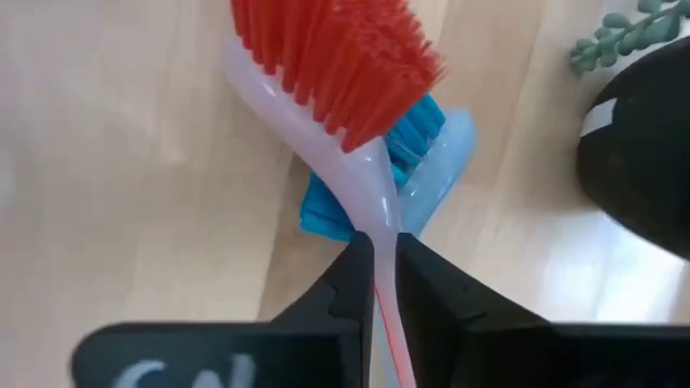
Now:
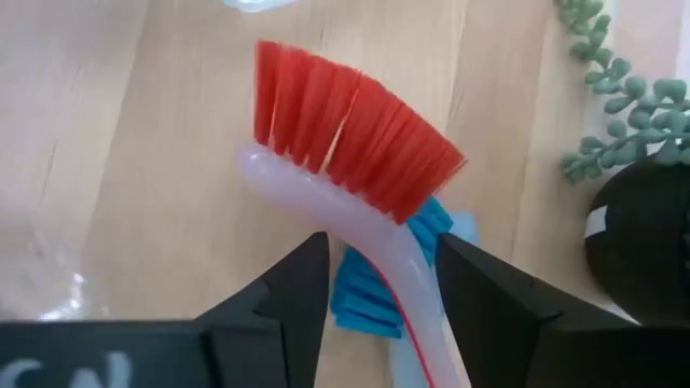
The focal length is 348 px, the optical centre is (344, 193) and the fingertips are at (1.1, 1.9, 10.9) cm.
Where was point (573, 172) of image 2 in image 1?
[582, 61]
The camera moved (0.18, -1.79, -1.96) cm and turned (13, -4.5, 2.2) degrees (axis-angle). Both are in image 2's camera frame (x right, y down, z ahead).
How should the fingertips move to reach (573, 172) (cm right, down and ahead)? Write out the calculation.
In image 1: (582, 61)
Lens distortion: small
With the camera's turn undone = (582, 61) rotated by (-13, 4.5, -2.2) degrees = (604, 131)
Disparity in y = 131 - 172 = -41 px
Pixels from centre = 131 - 193 = -62 px
Depth = (focal length * move down - pixels from centre * move ahead) / disparity = (348 * (-1.79) - (-62) * (-1.96)) / (-41) = (-622.92 - 121.52) / (-41) = -744.44 / (-41) = 18.2 cm
Right of the camera = (x - centre x) * depth / focal length = (573 - 344) * 18.2 / 348 = 12.0 cm
Down from the camera = (y - centre y) * depth / focal length = (172 - 193) * 18.2 / 348 = -1.1 cm
From the fingertips = (right, down, depth) - fingertips = (12.0, -1.1, 18.2) - (1.1, 1.9, 10.9) = (10.9, -3.0, 7.3) cm
Between the fingers? no
